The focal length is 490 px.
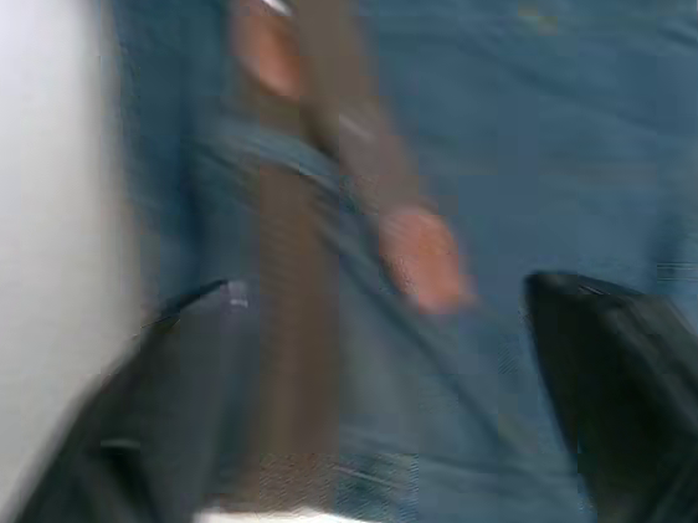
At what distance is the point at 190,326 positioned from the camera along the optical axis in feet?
0.262

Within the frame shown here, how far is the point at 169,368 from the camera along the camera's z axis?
7.1cm

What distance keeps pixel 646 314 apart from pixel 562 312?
1.7cm

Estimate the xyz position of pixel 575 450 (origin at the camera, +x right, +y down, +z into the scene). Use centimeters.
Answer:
(3.7, 3.1, 7.9)

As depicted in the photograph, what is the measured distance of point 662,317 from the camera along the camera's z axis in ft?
0.225

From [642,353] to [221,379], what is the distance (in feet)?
0.220

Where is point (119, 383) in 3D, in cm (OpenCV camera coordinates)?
(-3.1, 1.7, 6.6)

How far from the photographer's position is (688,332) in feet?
0.216

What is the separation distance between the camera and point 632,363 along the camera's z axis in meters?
0.065

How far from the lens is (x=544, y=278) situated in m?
0.095

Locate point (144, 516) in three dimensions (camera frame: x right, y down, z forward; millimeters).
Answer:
(-27, 33, 62)

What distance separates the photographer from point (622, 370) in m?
0.067

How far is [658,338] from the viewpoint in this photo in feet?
0.216

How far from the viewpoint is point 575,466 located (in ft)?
0.255
